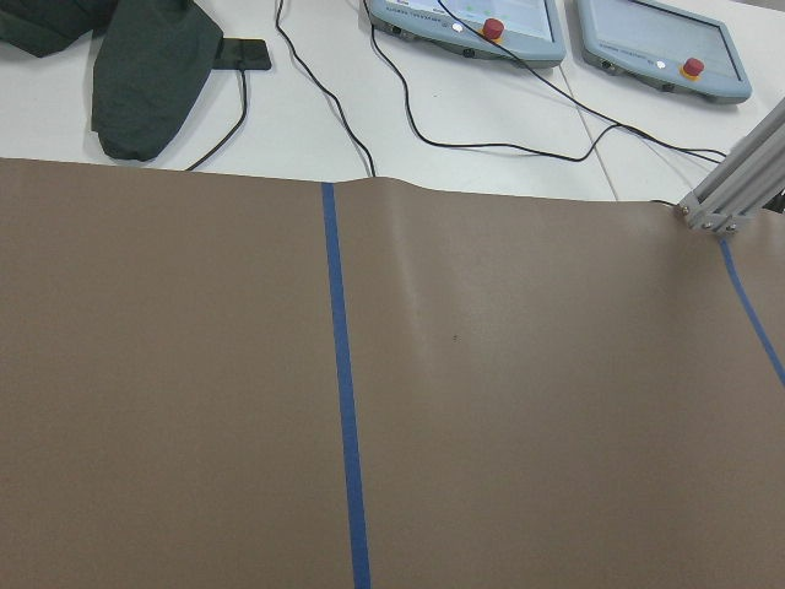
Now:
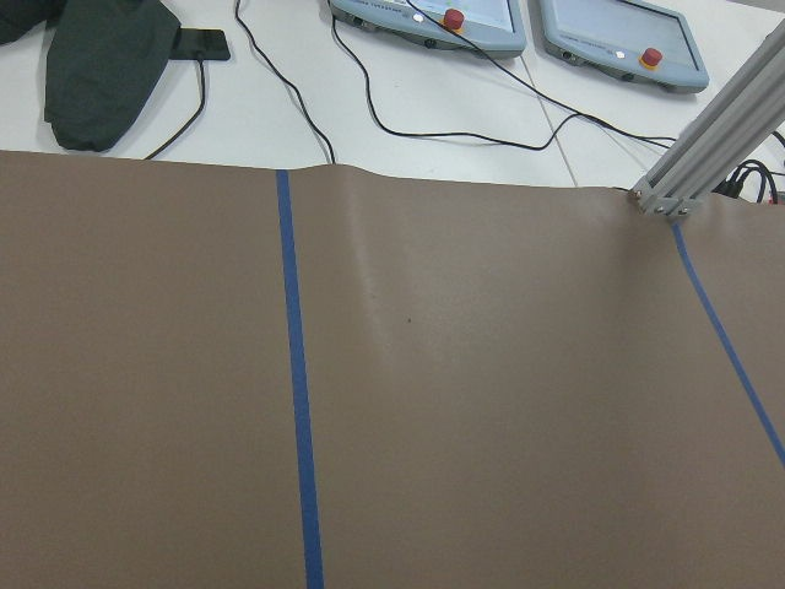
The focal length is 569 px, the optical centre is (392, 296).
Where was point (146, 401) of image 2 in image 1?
[196, 415]
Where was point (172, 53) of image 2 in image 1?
[215, 63]
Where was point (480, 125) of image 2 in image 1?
[518, 136]
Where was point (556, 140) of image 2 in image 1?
[595, 151]
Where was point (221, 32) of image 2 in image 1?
[262, 42]
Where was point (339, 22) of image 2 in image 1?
[378, 32]
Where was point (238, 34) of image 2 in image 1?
[279, 44]
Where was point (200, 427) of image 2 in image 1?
[249, 442]
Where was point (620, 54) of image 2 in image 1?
[660, 64]
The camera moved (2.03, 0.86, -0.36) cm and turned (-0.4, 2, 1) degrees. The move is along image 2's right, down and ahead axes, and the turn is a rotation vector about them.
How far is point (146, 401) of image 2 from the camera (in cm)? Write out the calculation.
Same point in image 1: (196, 415)
Lens distortion: small
With the camera's turn undone = (196, 415) rotated by (0.4, -2, -1) degrees = (176, 416)
Disparity in x = 176 - 146 = 30 px
Pixels from centre = 176 - 392 = -216 px
Depth = (focal length * move right - pixels from centre * move ahead) / disparity = (569 * 2.03 - (-216) * (-0.36)) / 30 = (1155.07 - 77.76) / 30 = 1077.31 / 30 = 35.9 cm
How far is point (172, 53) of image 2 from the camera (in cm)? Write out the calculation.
Same point in image 1: (215, 63)
Lens distortion: small
With the camera's turn undone = (215, 63) rotated by (0.4, -2, -1) degrees = (188, 59)
Disparity in x = 188 - 172 = 16 px
Pixels from centre = 188 - 392 = -204 px
Depth = (focal length * move right - pixels from centre * move ahead) / disparity = (569 * 2.03 - (-204) * (-0.36)) / 16 = (1155.07 - 73.44) / 16 = 1081.63 / 16 = 67.6 cm
